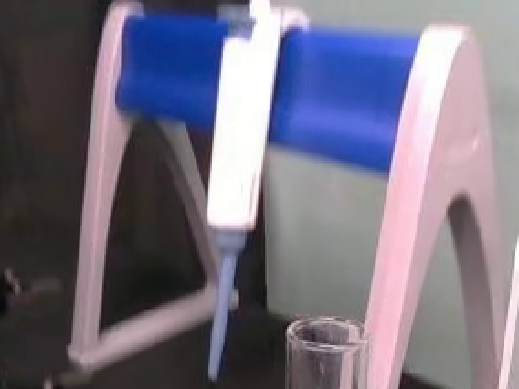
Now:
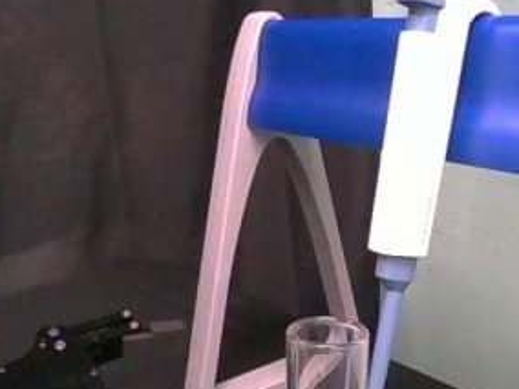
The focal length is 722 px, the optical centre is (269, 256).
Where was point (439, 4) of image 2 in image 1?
[252, 21]
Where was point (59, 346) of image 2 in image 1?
out of view
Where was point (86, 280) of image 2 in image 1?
out of view
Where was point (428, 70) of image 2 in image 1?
[247, 75]
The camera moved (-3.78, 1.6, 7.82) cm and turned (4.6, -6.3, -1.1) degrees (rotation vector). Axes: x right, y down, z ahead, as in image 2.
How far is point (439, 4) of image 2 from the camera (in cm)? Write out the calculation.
Same point in image 1: (252, 21)
Lens distortion: small
Without the rotation = (252, 21) rotated by (-4.6, 6.3, 1.1) degrees = (335, 83)
Parallax in x = 335 - 439 = -104 px
Pixels from centre = 335 - 269 = 66 px
Depth = (focal length * move right - pixels from centre * move ahead) / parallax = (722 * (-3.78) - 66 * 7.82) / (-104) = (-2729.16 - 516.12) / (-104) = -3245.28 / (-104) = 31.2 cm
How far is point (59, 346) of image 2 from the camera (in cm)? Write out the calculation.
Same point in image 1: out of view, so can't triangulate
Depth: about 36.3 cm
